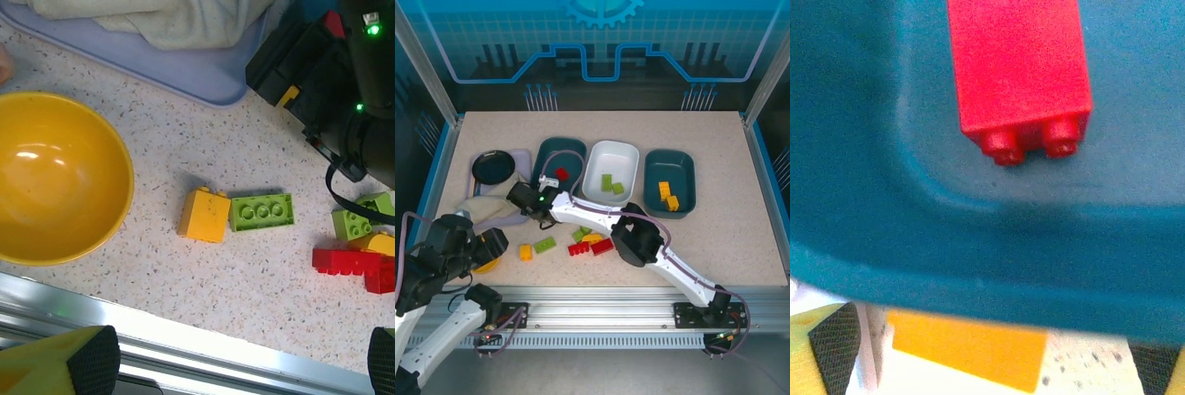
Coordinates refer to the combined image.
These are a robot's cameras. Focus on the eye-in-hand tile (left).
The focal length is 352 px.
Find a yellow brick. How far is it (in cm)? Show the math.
Location: (203, 215)
Edge pixels: (199, 240), (210, 192)
Size in the image = sqrt((210 - 199)**2 + (240 - 192)**2) = 49 px
Physical size ~ 4.0 cm
Depth = focal length * physical size / size in the image = 352 * 4.0 / 49 = 28.7 cm
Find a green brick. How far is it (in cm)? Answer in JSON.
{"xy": [262, 212], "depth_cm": 33.7}
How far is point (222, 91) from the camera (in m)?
0.331
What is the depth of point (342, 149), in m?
0.240
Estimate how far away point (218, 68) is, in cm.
33.1
